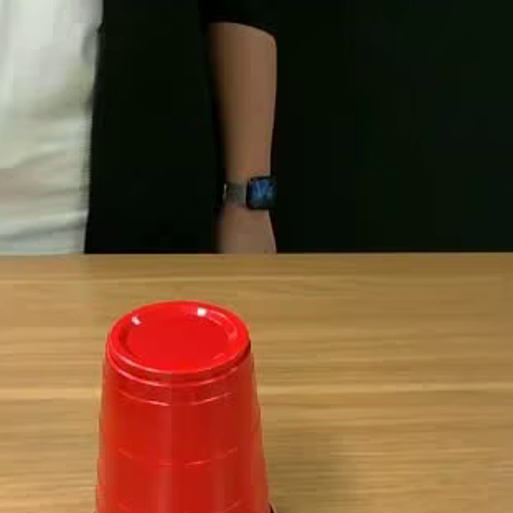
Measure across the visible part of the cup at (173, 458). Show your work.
Actual span ≈ 7.3 cm
Edge pixels: (99, 458), (263, 458)
Span in the image = 263 - 99 = 164 px
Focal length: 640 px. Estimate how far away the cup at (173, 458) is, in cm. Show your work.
Distance = focal length × actual span / span in the image = 640 × 7.3 / 164 = 28.5 cm
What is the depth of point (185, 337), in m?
0.278
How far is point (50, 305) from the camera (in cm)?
54.6
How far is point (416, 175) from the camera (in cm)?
93.0
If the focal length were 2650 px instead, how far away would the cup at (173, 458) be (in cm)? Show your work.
Distance = focal length × actual span / span in the image = 2650 × 7.3 / 164 = 118.0 cm
